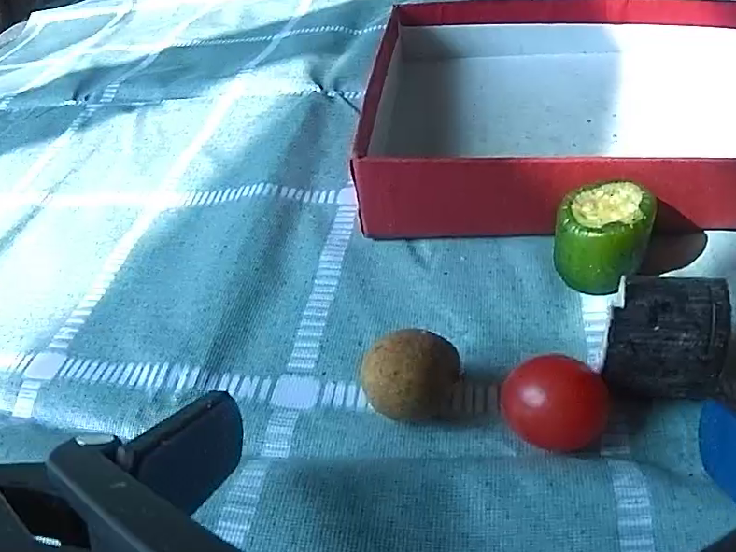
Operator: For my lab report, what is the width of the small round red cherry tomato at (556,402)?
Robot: Approximately 2.8 cm.
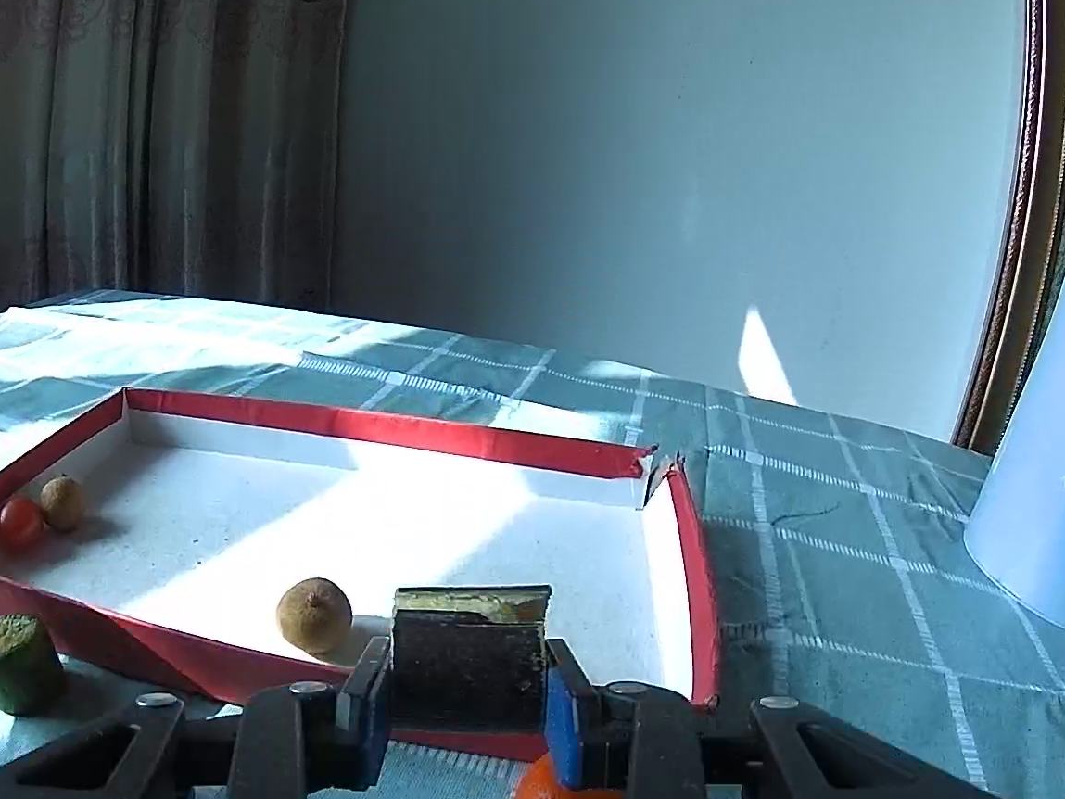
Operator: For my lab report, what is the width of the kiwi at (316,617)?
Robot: Approximately 2.8 cm.
